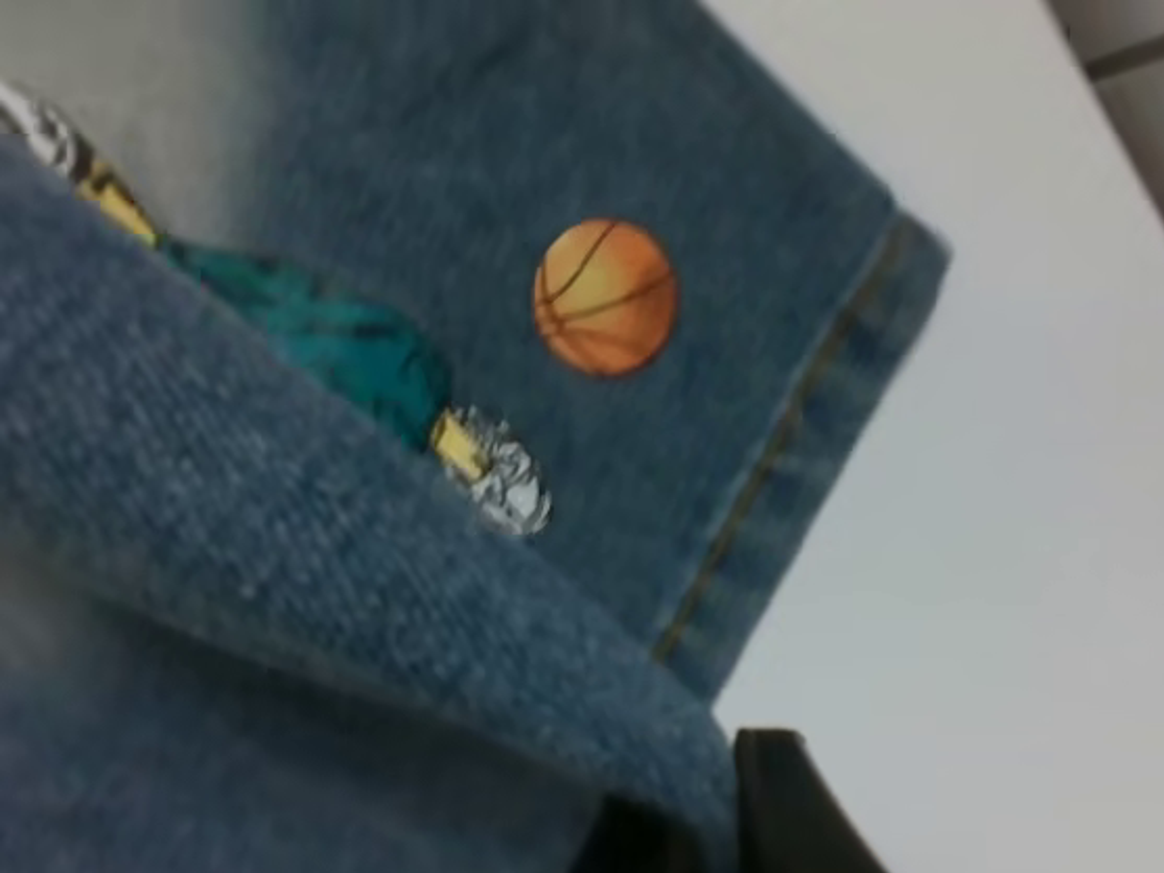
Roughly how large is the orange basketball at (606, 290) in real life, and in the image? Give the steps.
Physical span ≈ 2.9 cm
Edge pixels: (606, 220), (606, 374)
Span in pixels = 374 - 220 = 154 px
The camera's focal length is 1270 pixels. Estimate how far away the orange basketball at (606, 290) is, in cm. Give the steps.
Depth = focal length * physical span / span in pixels = 1270 * 2.9 / 154 = 23.9 cm
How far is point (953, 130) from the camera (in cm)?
26.6
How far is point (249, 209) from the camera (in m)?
0.218
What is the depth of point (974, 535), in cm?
27.7
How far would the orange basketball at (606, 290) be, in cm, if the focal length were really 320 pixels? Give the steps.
Depth = focal length * physical span / span in pixels = 320 * 2.9 / 154 = 6.0 cm
